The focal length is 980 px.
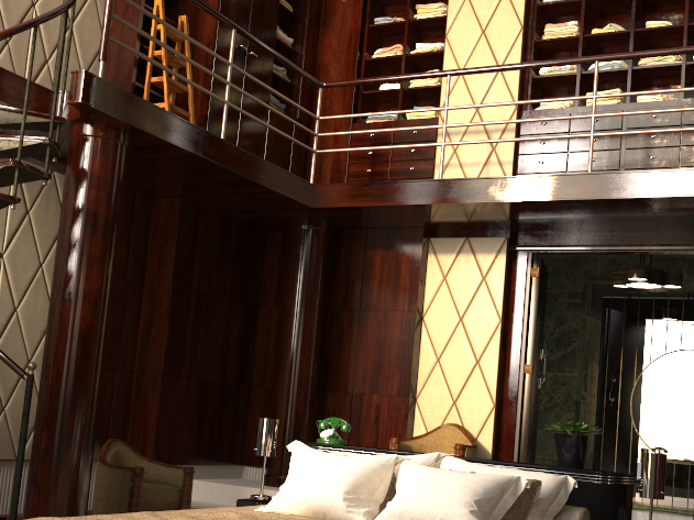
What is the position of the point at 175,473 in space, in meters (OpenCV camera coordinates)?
(-1.05, 1.31, 5.93)

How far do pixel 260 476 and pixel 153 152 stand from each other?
282 cm

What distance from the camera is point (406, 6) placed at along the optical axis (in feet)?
26.2

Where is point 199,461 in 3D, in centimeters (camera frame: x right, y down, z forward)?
(-105, 143, 689)

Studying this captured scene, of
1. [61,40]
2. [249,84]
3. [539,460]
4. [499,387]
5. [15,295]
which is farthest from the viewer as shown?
[539,460]

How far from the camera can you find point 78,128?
17.0ft

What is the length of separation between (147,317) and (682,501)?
14.6 ft

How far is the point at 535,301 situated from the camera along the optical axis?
266 inches

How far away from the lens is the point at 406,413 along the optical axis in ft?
22.3

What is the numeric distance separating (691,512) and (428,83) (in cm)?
390

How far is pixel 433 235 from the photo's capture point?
7091 millimetres

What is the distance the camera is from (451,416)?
22.0ft

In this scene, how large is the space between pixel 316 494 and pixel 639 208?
10.1ft

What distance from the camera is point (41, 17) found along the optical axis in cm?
471

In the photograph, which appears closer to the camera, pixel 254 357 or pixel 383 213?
pixel 383 213

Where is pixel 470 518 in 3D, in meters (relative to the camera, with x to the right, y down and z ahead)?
(0.44, 0.92, 3.43)

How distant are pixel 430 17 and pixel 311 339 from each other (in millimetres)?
2662

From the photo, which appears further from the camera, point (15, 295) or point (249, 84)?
point (249, 84)

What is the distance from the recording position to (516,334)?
265 inches

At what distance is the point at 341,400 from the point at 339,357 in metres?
0.32

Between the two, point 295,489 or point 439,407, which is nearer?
point 295,489

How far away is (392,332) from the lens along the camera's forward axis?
22.8 feet

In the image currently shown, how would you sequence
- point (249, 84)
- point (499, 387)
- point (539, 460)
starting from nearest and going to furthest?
point (499, 387)
point (249, 84)
point (539, 460)
